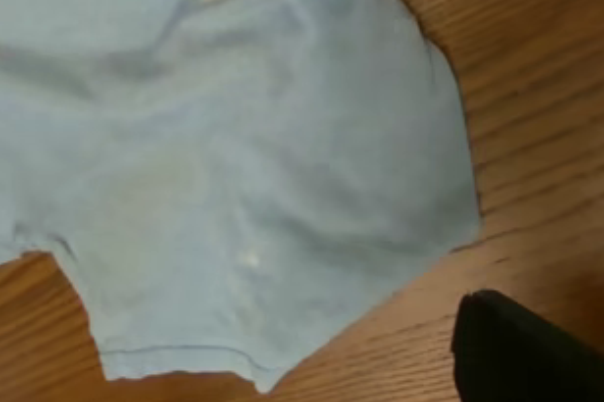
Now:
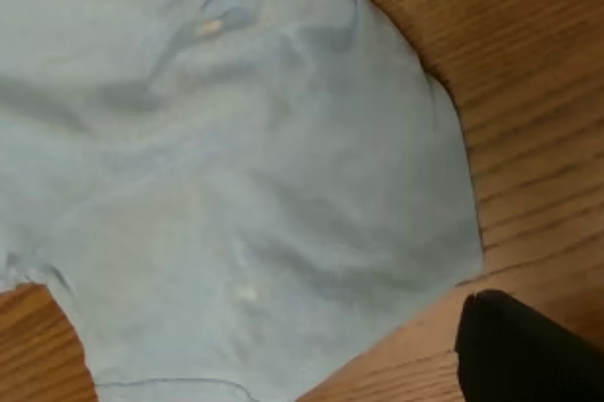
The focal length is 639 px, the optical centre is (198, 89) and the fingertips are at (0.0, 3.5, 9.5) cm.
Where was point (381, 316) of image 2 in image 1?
[379, 280]
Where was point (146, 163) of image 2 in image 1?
[151, 130]
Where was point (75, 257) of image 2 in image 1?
[81, 226]
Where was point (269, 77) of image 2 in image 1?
[271, 43]
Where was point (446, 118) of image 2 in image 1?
[444, 83]
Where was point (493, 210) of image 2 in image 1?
[490, 175]
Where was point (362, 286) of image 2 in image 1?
[361, 251]
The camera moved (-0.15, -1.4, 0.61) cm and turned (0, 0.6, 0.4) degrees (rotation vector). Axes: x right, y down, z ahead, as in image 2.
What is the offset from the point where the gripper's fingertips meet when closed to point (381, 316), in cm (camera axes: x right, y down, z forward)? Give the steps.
Match in image 1: (379, 280)
Lens distortion: small
Without the rotation = (379, 280) rotated by (0, -0.6, -0.4) degrees = (373, 278)
Shift in y = 278 - 316 = -38 px
Pixels from centre = 278 - 89 = 189 px
Depth = (focal length × move down - pixels from centre × move ahead) / shift = (639 × (-1.4) - 189 × 0.61) / (-38) = (-894.6 - 115.29) / (-38) = -1009.89 / (-38) = 26.6 cm
Right of the camera = (x - centre x) × depth / focal length = (381 - 198) × 26.6 / 639 = 7.6 cm
Down from the camera = (y - centre y) × depth / focal length = (316 - 89) × 26.6 / 639 = 9.4 cm
Offset = (right, down, depth) - fingertips = (7.6, 9.4, 26.6) - (0.0, 3.5, 9.5) = (7.6, 5.9, 17.1) cm
Between the fingers? no
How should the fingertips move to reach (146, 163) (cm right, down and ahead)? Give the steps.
Match in image 1: (151, 130)
Lens distortion: small
Without the rotation = (151, 130) rotated by (0, -0.6, -0.4) degrees = (145, 130)
Shift in y = 130 - 163 = -33 px
Pixels from centre = 130 - 89 = 41 px
Depth = (focal length × move down - pixels from centre × move ahead) / shift = (639 × (-1.4) - 41 × 0.61) / (-33) = (-894.6 - 25.01) / (-33) = -919.61 / (-33) = 27.9 cm
Right of the camera = (x - centre x) × depth / focal length = (146 - 198) × 27.9 / 639 = -2.3 cm
Down from the camera = (y - centre y) × depth / focal length = (163 - 89) × 27.9 / 639 = 3.2 cm
Offset = (right, down, depth) - fingertips = (-2.3, 3.2, 27.9) - (0.0, 3.5, 9.5) = (-2.3, -0.3, 18.4) cm
Between the fingers? no
